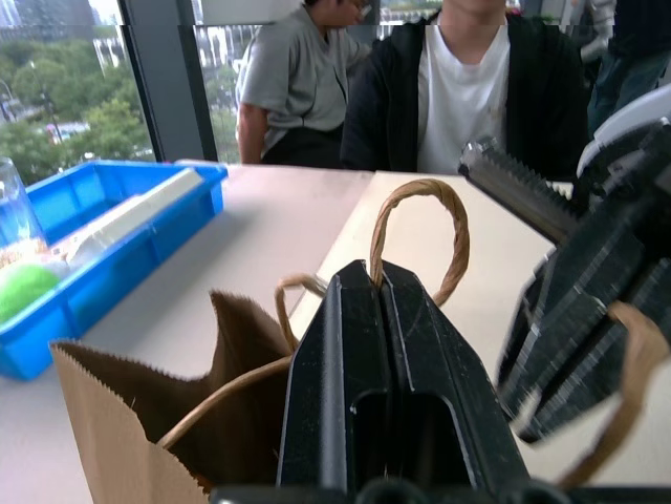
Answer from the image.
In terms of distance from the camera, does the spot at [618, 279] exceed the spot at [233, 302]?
No

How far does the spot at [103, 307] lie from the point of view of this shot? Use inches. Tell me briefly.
That's 14.9 inches.

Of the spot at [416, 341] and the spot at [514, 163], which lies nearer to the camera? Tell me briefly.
Looks like the spot at [416, 341].

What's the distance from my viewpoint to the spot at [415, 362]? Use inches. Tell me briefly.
2.5 inches from the camera.

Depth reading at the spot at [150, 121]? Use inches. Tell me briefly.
It's about 46.9 inches away.

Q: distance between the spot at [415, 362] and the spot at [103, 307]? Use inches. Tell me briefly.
15.2 inches or so.

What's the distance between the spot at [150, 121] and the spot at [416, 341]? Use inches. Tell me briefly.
Somewhere around 51.6 inches.

